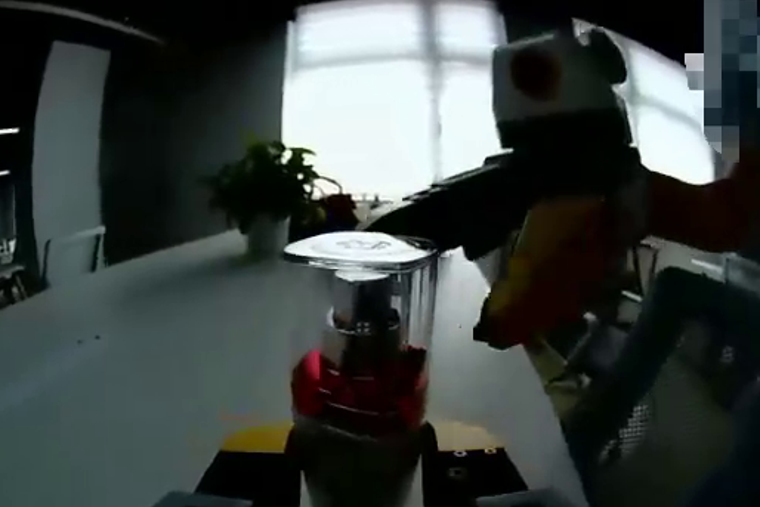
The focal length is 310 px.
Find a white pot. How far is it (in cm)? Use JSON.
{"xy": [268, 232], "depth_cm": 84.0}
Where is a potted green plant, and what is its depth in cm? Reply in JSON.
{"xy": [265, 188], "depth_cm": 81.6}
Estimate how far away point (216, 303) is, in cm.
51.6
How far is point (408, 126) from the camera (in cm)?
195.7
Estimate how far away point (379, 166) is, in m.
2.08
